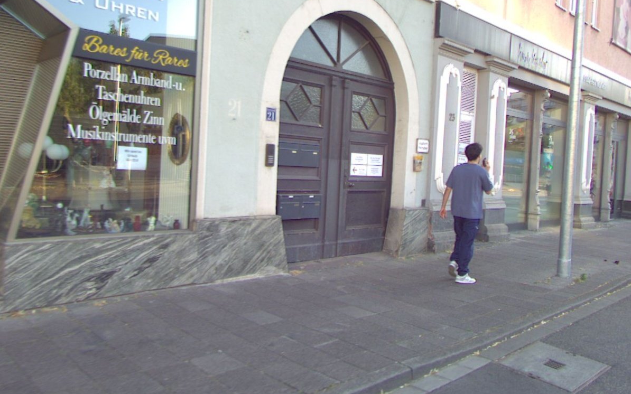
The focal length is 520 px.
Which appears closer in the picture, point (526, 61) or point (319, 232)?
point (319, 232)

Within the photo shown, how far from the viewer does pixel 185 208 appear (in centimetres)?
557

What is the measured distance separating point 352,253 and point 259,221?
1.99 meters

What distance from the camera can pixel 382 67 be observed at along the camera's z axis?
827 centimetres

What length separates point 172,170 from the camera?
18.8ft

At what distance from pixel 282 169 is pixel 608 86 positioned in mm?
10980

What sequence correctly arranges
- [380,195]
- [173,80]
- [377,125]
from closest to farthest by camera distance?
[173,80], [380,195], [377,125]

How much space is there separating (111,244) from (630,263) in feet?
24.4

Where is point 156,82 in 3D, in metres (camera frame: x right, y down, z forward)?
(-1.54, -1.06, 4.93)

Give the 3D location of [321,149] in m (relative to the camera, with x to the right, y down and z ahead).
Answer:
(0.07, -0.61, 7.01)

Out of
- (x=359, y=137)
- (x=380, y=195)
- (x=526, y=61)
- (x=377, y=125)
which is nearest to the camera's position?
(x=359, y=137)

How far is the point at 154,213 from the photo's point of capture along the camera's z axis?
625 centimetres

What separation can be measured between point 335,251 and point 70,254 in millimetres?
3832

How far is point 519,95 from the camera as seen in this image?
12.9 meters

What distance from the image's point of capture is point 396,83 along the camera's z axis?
8.03 meters

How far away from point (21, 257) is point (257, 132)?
2.74 m

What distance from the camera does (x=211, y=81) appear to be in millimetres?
5382

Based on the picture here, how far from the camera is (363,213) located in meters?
7.79

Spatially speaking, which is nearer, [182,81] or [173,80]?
[173,80]

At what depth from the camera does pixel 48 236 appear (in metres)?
4.33

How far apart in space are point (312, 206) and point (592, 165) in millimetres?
9520

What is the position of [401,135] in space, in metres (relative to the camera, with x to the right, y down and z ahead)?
(1.31, -0.91, 8.15)

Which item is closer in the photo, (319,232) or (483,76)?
(319,232)
